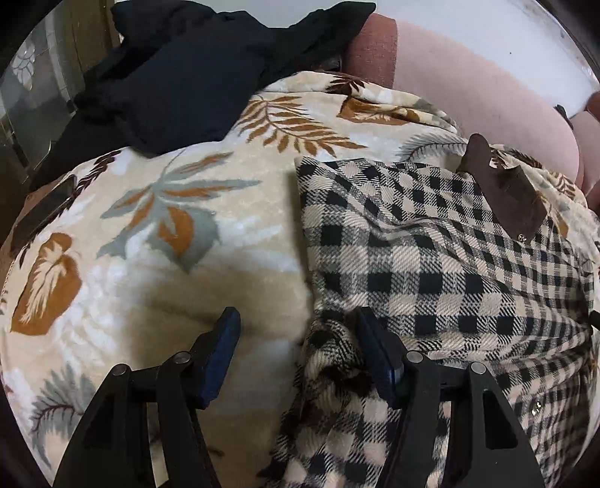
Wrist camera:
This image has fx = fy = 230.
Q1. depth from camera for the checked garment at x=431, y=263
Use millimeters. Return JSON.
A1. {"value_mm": 120}

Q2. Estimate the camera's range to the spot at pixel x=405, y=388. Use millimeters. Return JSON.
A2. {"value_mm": 63}

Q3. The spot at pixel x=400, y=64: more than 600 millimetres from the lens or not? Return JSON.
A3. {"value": false}

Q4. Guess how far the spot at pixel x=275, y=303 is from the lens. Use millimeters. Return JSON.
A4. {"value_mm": 135}

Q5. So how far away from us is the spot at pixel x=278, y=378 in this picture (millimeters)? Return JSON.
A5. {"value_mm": 111}

